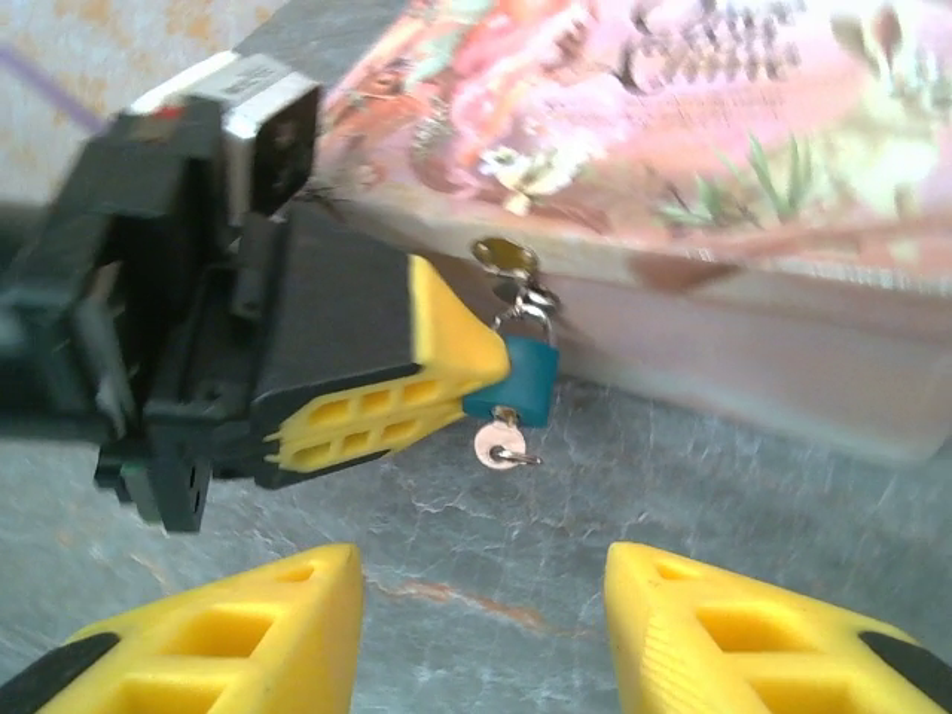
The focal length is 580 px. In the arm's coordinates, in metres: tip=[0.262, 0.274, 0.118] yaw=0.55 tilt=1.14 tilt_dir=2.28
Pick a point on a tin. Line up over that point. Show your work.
Tin: pixel (774, 165)
Where the gripper would land: (598, 672)
Error right in the image ≈ 0.072 m
Error up in the image ≈ 0.096 m
Image right, in the arm's axes = (cos(yaw), sin(yaw)) = (cos(0.55), sin(0.55)) = (0.853, 0.523)
Image up, in the arm's axes = (-sin(yaw), cos(yaw)) = (-0.523, 0.853)
Move = error right × image right + error up × image up = 0.072 × (0.853, 0.523) + 0.096 × (-0.523, 0.853) = (0.011, 0.120) m
New position = tip + move = (0.262, 0.274) + (0.011, 0.120) = (0.273, 0.394) m
Length of the move = √(0.011² + 0.120²) = 0.121 m
Lined up to begin with (within 0.02 m)? 0.121 ≥ 0.02, so no
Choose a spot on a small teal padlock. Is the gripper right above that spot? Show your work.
Small teal padlock: pixel (524, 377)
Where the gripper would land: (598, 672)
Error right in the image ≈ -0.002 m
Error up in the image ≈ 0.066 m
Image right, in the arm's axes = (cos(yaw), sin(yaw)) = (cos(0.55), sin(0.55)) = (0.853, 0.523)
Image up, in the arm's axes = (-sin(yaw), cos(yaw)) = (-0.523, 0.853)
Move = error right × image right + error up × image up = -0.002 × (0.853, 0.523) + 0.066 × (-0.523, 0.853) = (-0.036, 0.055) m
New position = tip + move = (0.262, 0.274) + (-0.036, 0.055) = (0.226, 0.329) m
Length of the move = √((-0.036)² + 0.055²) = 0.066 m
Lined up (within 0.02 m)? 0.066 ≥ 0.02, so no
